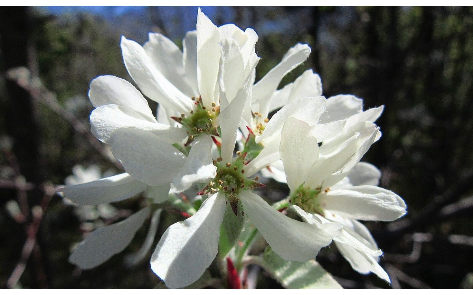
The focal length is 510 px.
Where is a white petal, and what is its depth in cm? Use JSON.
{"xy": [233, 120], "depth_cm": 6.7}
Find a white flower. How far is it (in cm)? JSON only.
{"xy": [236, 192], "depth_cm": 7.1}
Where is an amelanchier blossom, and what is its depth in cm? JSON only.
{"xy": [210, 160], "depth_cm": 6.7}
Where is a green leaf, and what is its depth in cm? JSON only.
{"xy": [297, 273], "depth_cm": 7.6}
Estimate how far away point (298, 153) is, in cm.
6.7
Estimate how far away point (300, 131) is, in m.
0.065
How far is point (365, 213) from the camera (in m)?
0.073
